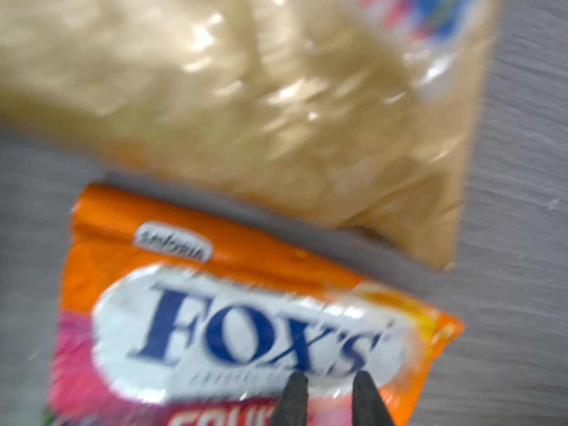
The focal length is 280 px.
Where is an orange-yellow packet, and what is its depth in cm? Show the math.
Position in the image: (201, 308)
Edges: (58, 336), (421, 389)
Span in the image = √((421 − 58)² + (389 − 336)²) = 367 px
Real span ≈ 11.5 cm
Depth = focal length × real span / span in the image = 280 × 11.5 / 367 = 8.8 cm
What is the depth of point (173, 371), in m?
0.080
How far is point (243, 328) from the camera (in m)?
0.083
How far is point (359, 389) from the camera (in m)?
0.084
